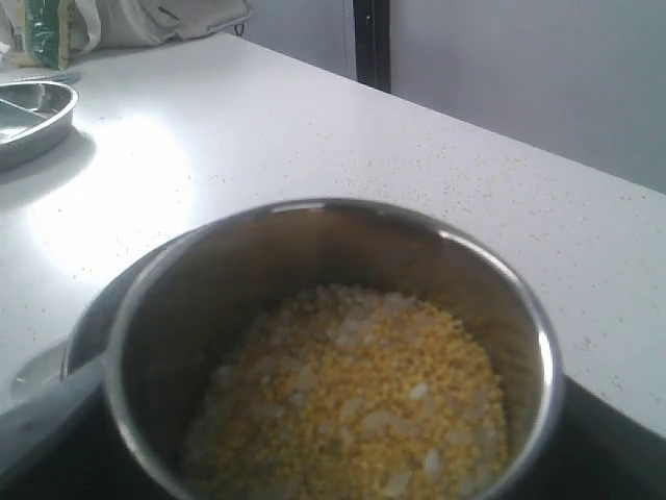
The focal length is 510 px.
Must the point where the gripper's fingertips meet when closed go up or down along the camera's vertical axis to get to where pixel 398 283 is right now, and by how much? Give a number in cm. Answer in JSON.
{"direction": "up", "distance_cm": 2.0}

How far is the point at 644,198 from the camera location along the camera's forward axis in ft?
1.480

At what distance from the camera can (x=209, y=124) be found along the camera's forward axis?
0.683m

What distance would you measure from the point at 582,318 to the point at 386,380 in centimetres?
29.7

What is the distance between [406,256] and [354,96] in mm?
637

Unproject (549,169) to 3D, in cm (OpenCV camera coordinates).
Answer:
(21.5, -5.8, 50.7)

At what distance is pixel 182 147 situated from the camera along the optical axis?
0.629 m

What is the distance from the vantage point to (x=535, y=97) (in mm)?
968

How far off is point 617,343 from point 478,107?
811 mm

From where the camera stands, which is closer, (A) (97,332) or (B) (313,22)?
(A) (97,332)

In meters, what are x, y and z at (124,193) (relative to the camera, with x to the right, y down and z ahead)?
(-0.219, -0.037, 0.545)

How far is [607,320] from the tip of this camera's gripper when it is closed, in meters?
0.288

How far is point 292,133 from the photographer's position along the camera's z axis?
634 mm

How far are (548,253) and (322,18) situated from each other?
0.885 meters

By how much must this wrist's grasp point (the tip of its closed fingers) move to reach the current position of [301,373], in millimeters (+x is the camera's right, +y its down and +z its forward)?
(-5, -6, -27)

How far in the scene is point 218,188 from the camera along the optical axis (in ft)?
1.762

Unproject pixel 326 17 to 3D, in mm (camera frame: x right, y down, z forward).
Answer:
(-11, -458, 1117)

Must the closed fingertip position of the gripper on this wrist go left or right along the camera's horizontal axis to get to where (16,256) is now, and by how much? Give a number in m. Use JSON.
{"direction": "left", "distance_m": 0.283}

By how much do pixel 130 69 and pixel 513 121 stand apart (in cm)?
72.8

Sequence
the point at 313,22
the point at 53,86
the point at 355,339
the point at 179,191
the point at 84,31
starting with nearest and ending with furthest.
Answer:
the point at 355,339
the point at 179,191
the point at 53,86
the point at 84,31
the point at 313,22

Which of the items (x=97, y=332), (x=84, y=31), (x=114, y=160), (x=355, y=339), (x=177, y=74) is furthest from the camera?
(x=84, y=31)

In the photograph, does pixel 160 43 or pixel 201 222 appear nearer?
pixel 201 222

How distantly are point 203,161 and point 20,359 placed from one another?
295 millimetres

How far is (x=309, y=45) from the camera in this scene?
3.866 ft

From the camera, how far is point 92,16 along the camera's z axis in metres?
0.962

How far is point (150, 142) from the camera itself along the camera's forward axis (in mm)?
649

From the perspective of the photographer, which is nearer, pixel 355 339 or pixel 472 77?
pixel 355 339
